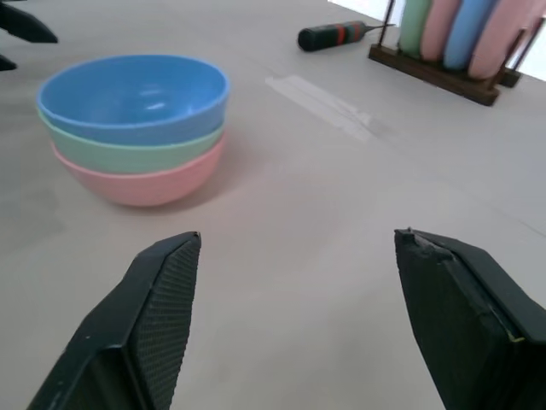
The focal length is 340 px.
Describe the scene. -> A pale tabletop holds a stack of blue, green and pink bowls on the left. Behind them are a screwdriver with a dark green and red handle and a brown rack of pastel plates. Two dark gripper fingers reach in from the bottom of the view.
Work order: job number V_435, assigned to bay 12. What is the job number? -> The job number is V_435.
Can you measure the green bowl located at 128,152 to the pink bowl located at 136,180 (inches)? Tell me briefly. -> Roughly 0.9 in.
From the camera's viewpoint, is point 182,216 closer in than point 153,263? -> no
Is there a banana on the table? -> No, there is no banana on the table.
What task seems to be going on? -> The robot seems to be tidying dishes, perhaps stacking bowls and racking plates.
